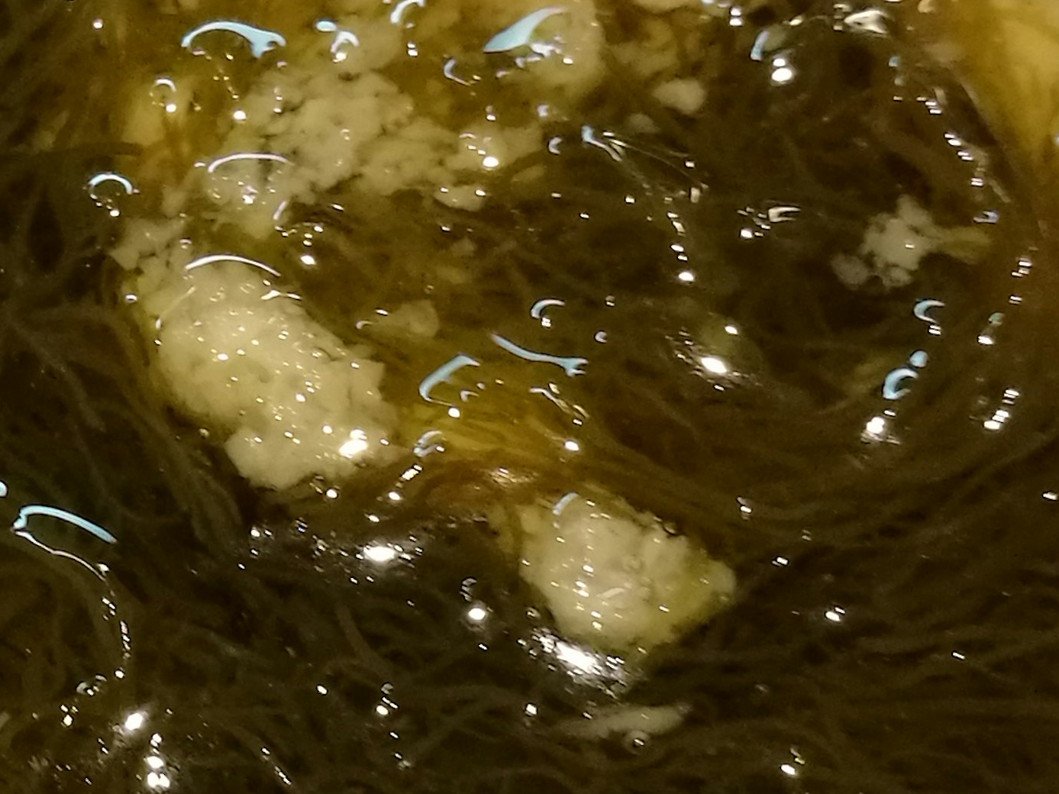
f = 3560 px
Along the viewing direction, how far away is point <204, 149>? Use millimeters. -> About 117 millimeters.
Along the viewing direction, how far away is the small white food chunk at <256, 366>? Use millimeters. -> About 113 millimeters.
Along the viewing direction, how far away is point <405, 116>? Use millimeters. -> About 118 millimeters.
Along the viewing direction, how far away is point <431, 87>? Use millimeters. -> About 118 millimeters.
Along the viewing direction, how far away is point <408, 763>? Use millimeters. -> About 109 millimeters.
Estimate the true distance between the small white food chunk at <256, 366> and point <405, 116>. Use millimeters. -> About 11 millimeters.
